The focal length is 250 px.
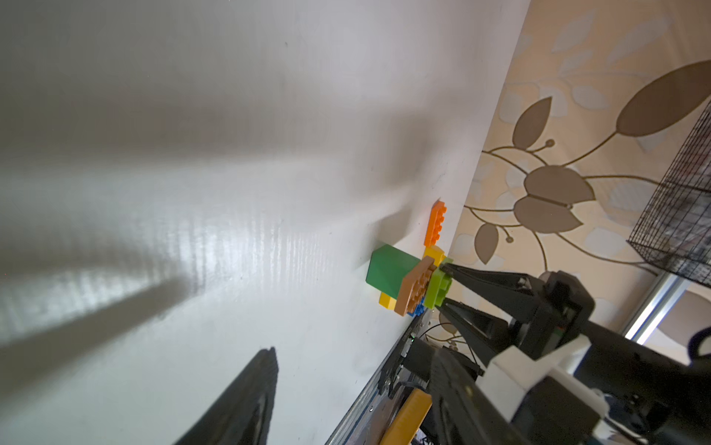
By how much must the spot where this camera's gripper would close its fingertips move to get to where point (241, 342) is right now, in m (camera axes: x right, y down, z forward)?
(-0.059, 0.008, 0.033)

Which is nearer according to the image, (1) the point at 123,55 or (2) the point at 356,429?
(1) the point at 123,55

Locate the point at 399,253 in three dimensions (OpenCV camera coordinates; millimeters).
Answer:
(43, 29, 242)

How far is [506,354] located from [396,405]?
735mm

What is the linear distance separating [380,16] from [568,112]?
2.007 ft

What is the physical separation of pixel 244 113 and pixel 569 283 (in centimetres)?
26.9

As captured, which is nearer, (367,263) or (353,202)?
(353,202)

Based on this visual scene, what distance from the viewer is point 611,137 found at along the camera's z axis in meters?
0.51

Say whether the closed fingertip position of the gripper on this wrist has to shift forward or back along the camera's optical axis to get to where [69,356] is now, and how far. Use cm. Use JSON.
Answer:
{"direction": "back", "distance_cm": 2.3}

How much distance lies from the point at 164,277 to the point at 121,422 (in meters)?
0.06

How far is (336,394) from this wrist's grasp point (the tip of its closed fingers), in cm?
22.9

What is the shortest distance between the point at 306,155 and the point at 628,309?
0.80 meters

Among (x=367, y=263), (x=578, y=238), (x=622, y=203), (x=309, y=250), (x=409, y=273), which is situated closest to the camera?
(x=309, y=250)

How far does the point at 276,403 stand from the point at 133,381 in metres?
0.12

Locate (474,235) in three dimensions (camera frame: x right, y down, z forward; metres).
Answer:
(0.337, 0.037, 0.698)

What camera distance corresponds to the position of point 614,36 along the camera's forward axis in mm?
474

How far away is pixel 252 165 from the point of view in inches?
3.94

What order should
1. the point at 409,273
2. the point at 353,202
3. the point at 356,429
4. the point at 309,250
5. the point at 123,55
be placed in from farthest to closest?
1. the point at 356,429
2. the point at 409,273
3. the point at 353,202
4. the point at 309,250
5. the point at 123,55

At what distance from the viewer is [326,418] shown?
0.28 meters

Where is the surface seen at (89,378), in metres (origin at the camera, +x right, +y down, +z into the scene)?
(-0.084, 0.046, 0.078)

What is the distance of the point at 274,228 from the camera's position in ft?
0.40

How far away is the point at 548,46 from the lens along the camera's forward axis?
527 millimetres

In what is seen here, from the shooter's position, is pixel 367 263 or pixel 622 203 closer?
pixel 367 263

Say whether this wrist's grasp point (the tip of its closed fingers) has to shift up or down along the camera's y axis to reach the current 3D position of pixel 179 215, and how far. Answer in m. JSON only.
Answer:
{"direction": "up", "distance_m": 0.053}

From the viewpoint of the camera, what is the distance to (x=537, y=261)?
62.7 centimetres

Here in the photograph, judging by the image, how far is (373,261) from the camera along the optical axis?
233 millimetres

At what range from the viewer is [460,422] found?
0.07 metres
